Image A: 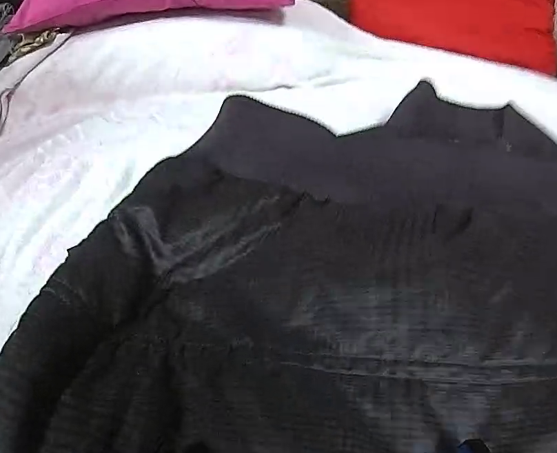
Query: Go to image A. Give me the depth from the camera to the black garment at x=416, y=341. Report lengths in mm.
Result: 130 mm.
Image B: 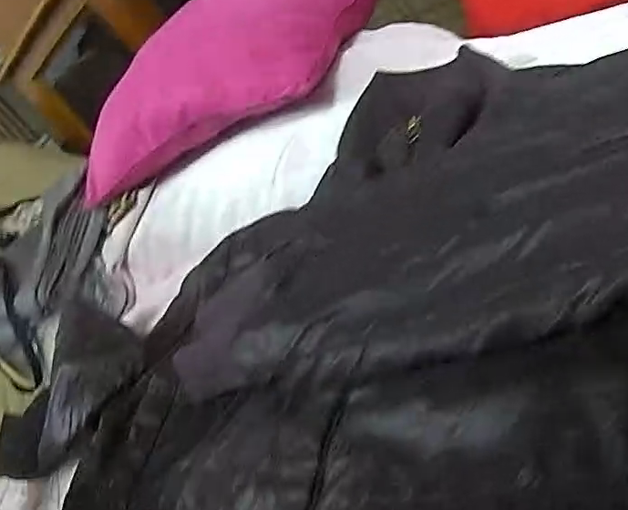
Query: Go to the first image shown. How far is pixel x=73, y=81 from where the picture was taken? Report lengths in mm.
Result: 512 mm.
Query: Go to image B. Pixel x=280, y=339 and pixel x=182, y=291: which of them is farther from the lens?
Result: Pixel x=182, y=291.
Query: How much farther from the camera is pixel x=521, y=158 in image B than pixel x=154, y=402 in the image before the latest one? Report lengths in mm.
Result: 142 mm.
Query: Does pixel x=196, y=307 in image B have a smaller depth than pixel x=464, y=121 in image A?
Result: No.
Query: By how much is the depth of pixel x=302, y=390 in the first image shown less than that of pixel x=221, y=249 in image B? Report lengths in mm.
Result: 396 mm.
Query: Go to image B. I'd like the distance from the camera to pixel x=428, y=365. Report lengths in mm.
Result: 232 mm.
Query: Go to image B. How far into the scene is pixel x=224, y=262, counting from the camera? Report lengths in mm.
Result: 495 mm.
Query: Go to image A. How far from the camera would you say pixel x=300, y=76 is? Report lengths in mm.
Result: 491 mm.
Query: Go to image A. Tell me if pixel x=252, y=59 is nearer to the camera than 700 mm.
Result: Yes.
